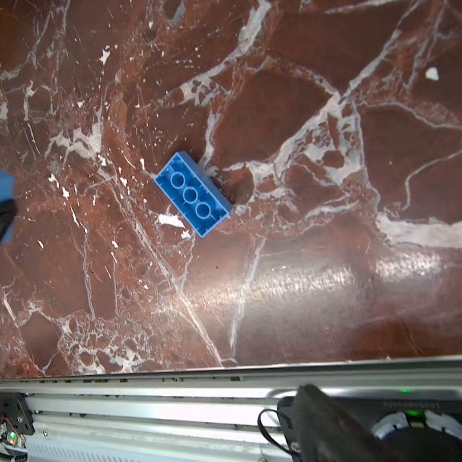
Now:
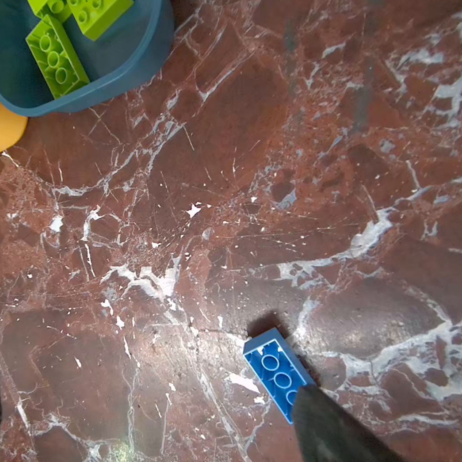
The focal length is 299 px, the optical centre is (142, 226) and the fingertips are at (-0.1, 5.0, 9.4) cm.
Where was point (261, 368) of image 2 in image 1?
[171, 188]
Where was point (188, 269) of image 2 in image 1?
[109, 118]
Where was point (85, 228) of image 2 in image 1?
[25, 107]
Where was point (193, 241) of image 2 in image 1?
[109, 88]
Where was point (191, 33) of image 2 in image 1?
out of view
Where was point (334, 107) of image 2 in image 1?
out of view
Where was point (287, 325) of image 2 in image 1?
[197, 148]
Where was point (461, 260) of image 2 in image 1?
[339, 20]
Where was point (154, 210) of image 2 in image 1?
[74, 68]
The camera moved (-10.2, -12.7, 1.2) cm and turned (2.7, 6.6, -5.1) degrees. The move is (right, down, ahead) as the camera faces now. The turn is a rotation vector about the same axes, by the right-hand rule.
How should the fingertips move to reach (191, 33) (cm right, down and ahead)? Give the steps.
Same point in image 1: out of view, so can't triangulate
Estimated depth ≈ 24.6 cm
Right of the camera ≈ 4.1 cm
Down from the camera ≈ -14.9 cm
Offset = (right, down, depth) - fingertips = (4.1, -14.9, 24.6) - (-0.1, 5.0, 9.4) = (4.2, -19.9, 15.2) cm
If I closed now, would that point be between the fingertips? no
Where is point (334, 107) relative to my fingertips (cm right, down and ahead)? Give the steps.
Same point in image 1: out of view, so can't triangulate
Estimated depth ≈ 21.6 cm
Right of the camera ≈ 13.9 cm
Down from the camera ≈ -8.1 cm
Offset = (right, down, depth) - fingertips = (13.9, -8.1, 21.6) - (-0.1, 5.0, 9.4) = (14.0, -13.1, 12.2) cm
If I closed now, would that point be between the fingertips? no
